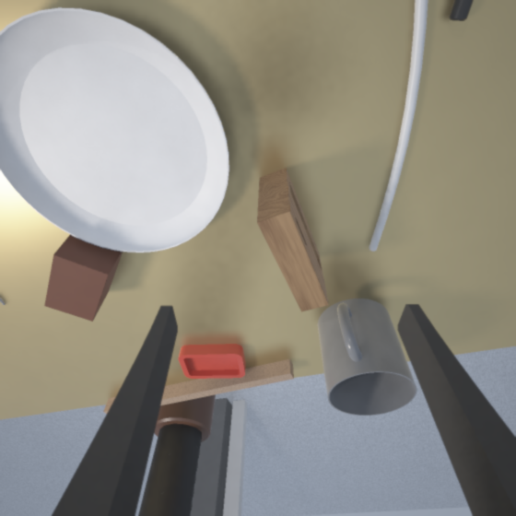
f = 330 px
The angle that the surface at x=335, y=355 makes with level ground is 90 deg.
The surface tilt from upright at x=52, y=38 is 65 deg.
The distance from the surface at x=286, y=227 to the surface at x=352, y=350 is 5 inches.
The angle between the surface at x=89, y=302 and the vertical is 90 deg.
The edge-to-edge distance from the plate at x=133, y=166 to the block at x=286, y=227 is 1 inch.
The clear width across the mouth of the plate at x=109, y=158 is 6 inches.
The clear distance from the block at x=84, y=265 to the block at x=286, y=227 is 5 inches.
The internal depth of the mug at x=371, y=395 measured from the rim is 3 inches.
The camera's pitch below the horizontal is 51 deg.
